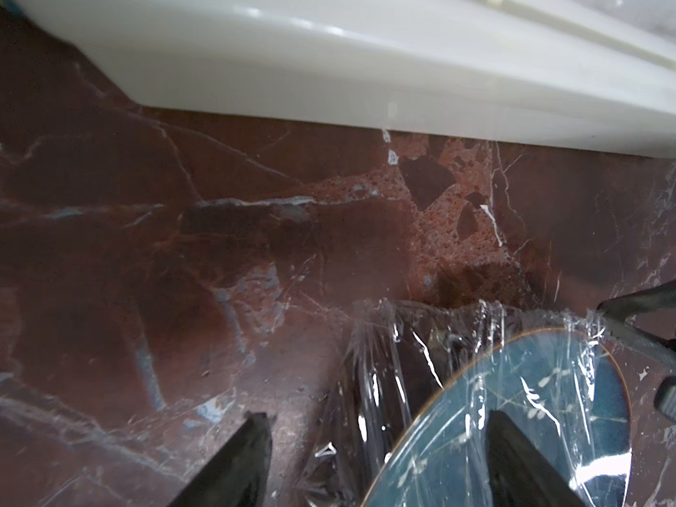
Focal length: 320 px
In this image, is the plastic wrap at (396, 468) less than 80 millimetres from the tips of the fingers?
Yep.

